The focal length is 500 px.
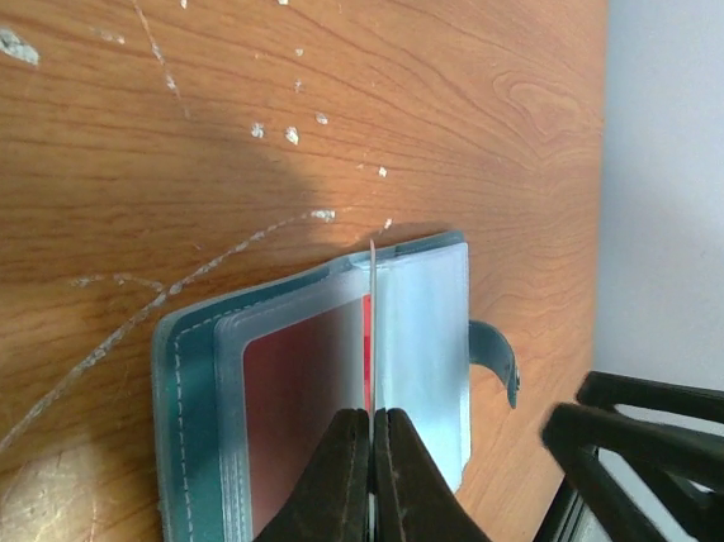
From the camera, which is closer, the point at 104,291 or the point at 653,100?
the point at 104,291

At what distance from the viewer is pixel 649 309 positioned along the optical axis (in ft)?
1.811

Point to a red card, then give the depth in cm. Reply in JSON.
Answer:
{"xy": [302, 410], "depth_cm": 11.9}

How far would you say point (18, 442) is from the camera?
81 millimetres

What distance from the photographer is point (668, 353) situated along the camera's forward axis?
548mm

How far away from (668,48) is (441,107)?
45.2 centimetres

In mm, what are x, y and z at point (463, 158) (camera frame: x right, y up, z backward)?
(45, 50, -221)

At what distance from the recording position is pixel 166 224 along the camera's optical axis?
101mm

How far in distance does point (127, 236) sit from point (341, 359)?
6.2cm

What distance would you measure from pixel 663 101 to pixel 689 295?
209 mm

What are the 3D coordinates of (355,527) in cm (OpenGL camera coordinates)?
(-0.1, -3.2, -6.2)

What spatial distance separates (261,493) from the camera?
0.111 meters

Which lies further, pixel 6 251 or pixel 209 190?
pixel 209 190

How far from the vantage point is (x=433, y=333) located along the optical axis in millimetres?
172

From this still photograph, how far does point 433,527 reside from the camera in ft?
0.182

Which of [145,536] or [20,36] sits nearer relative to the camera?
[20,36]

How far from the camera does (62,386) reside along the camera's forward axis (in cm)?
8.7

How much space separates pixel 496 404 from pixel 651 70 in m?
0.439
